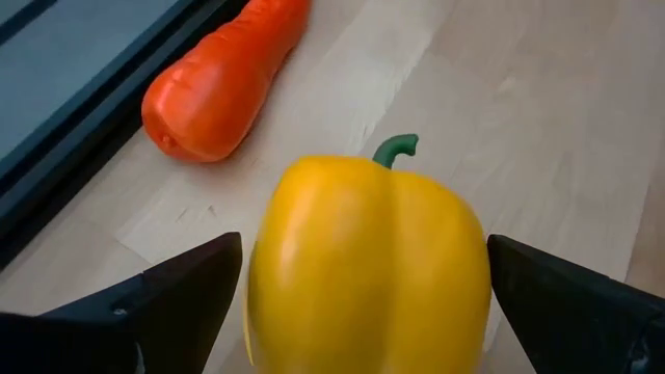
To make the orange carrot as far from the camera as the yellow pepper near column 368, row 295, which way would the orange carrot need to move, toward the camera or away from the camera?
toward the camera
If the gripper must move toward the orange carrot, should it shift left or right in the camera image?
left
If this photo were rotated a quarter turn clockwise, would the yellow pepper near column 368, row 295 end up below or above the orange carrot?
below
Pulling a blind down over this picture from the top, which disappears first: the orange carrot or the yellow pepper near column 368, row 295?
the orange carrot
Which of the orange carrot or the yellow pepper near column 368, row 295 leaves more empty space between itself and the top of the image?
the yellow pepper
